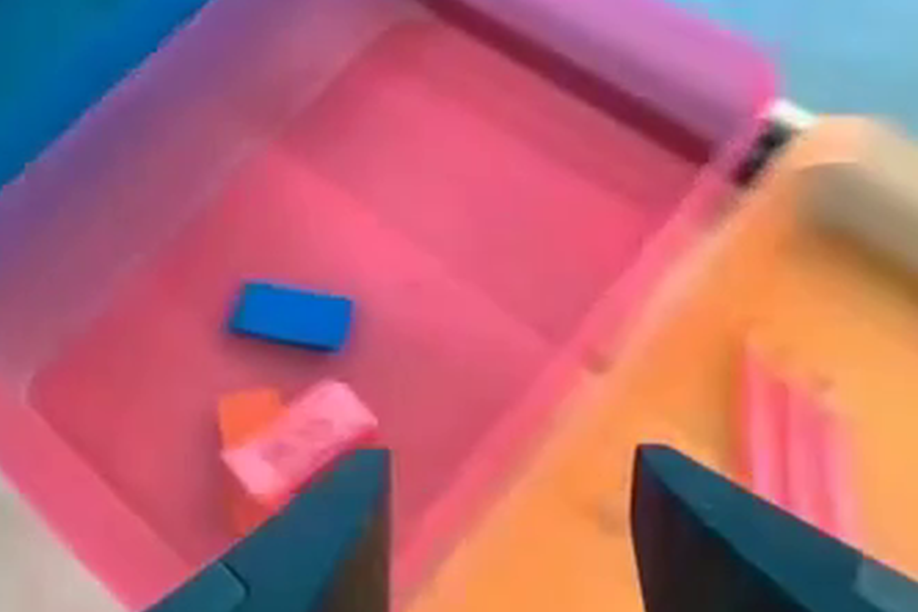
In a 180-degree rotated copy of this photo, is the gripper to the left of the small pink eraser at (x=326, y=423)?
yes
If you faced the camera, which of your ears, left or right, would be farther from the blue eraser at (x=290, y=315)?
left
